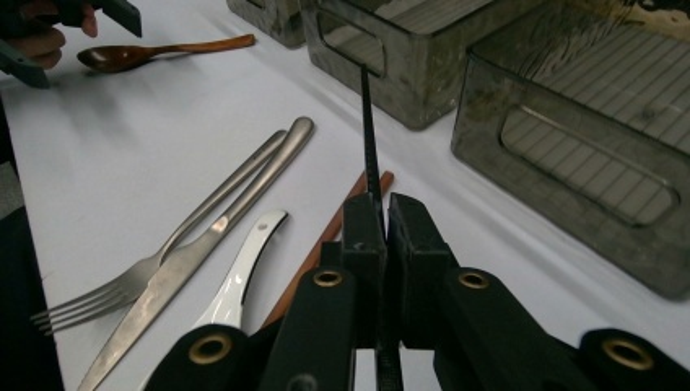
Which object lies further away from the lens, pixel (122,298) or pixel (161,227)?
pixel (161,227)
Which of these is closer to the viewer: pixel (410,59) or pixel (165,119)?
pixel (410,59)
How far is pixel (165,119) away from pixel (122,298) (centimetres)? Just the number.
17.5
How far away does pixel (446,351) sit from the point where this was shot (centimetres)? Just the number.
7.0
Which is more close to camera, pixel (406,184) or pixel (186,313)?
pixel (186,313)
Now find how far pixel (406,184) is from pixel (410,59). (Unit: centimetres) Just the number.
8.0
